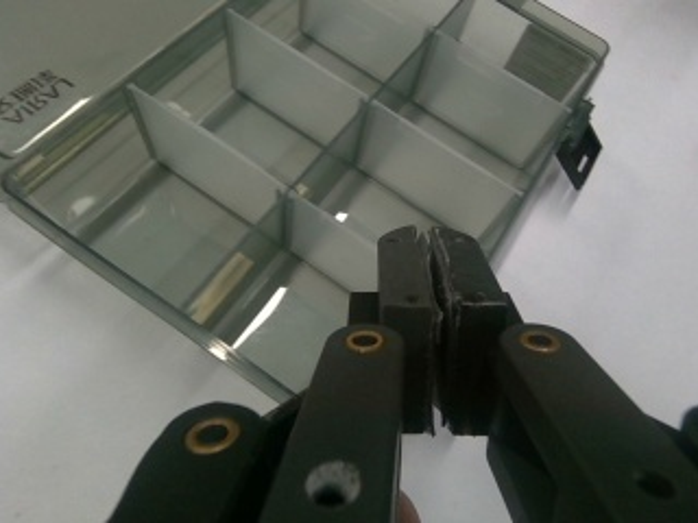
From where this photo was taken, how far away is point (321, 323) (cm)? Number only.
17.6
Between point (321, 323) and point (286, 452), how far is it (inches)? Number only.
4.8
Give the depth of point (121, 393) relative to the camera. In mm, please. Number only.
159
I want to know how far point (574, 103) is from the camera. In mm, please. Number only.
183
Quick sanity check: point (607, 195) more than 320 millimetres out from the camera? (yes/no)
No.
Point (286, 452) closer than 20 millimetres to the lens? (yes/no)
No.
